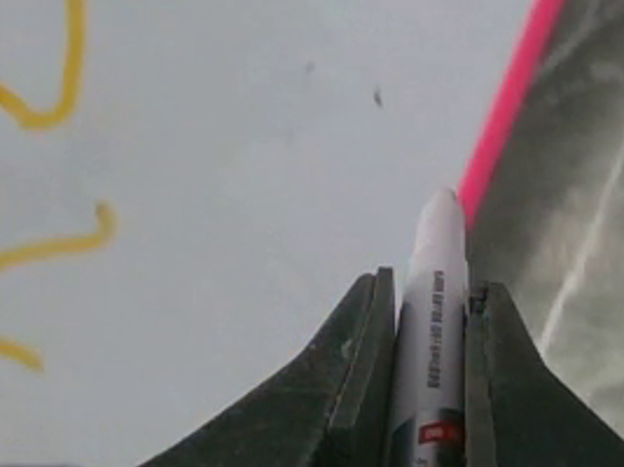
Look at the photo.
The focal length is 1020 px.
Measured in 3D, the distance from the spot at pixel column 232, row 164 to the spot at pixel column 340, row 461 is 151 millimeters.
Measured in 3D, the distance from the spot at pixel column 349, row 190 to the spot at pixel column 45, row 194 is 65 millimeters.
Measured in 3D, the distance from the spot at pixel column 101, row 52 to the spot at pixel column 8, row 222 is 42 millimeters.
Seen from the camera, the spot at pixel column 8, row 222 lies at a depth of 228 millimeters.
Comparing the spot at pixel column 101, row 52 and the spot at pixel column 340, row 461, the more distant object is the spot at pixel column 101, row 52.
The distance between the camera and the spot at pixel column 45, row 194 comes out to 227 millimeters.
